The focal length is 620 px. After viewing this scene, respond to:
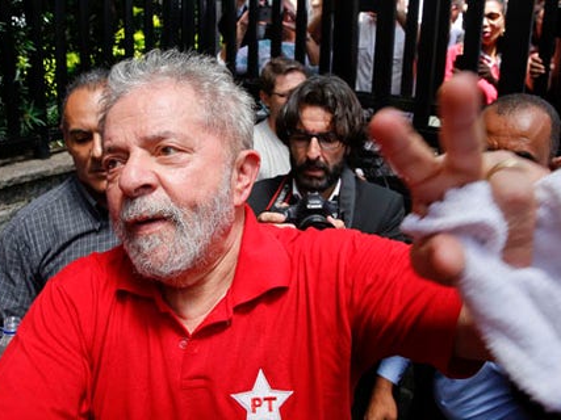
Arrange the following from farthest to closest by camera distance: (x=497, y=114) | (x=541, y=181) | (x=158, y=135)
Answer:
(x=497, y=114) → (x=158, y=135) → (x=541, y=181)

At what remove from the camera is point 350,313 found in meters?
1.48

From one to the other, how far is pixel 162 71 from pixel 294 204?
1232mm

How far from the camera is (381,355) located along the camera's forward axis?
59.3 inches

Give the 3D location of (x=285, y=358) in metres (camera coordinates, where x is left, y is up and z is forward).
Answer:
(-0.01, -0.35, 1.46)

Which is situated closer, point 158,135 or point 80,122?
point 158,135

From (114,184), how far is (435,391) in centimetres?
157

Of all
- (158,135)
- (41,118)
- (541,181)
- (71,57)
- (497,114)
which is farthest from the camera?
(71,57)

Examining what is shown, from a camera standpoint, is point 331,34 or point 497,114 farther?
point 331,34

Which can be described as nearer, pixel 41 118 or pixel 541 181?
pixel 541 181

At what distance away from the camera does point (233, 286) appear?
1.56 meters

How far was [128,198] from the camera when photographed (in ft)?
5.04

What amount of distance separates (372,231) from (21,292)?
1415mm

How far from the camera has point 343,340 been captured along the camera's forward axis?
1.48m

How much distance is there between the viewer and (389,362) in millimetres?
2693

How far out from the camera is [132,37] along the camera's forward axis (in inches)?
178

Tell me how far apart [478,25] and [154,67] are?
2.28 m

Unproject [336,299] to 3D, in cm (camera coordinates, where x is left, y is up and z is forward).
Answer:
(-14, -22, 149)

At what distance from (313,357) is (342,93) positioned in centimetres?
169

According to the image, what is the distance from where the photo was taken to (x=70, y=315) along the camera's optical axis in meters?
1.48

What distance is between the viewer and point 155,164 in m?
1.55

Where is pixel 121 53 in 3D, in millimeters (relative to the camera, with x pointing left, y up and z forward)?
(1275, 1259, 4910)

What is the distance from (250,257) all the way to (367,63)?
12.3 feet
